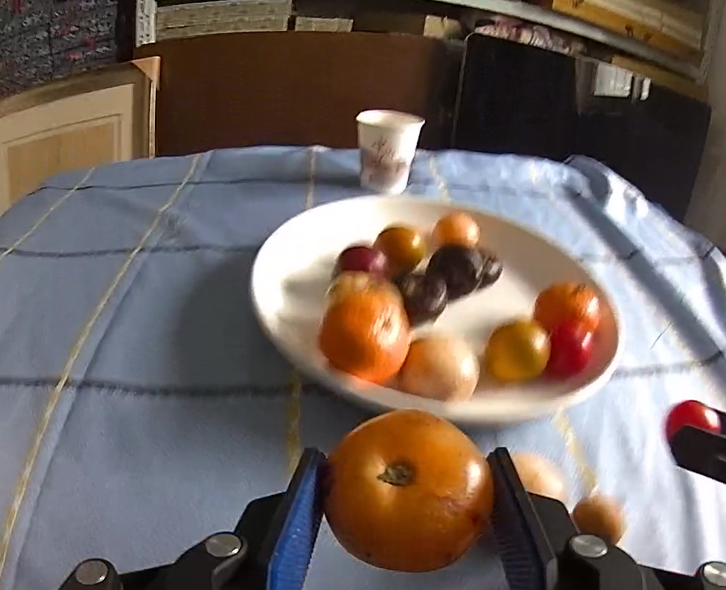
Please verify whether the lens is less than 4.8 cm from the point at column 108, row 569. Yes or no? No.
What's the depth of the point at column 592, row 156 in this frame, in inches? 50.4
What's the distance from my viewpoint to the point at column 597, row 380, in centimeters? 22.5
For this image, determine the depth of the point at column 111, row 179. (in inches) 20.3
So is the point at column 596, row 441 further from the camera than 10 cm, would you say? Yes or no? Yes.
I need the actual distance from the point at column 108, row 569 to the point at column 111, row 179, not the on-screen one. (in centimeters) 57.4
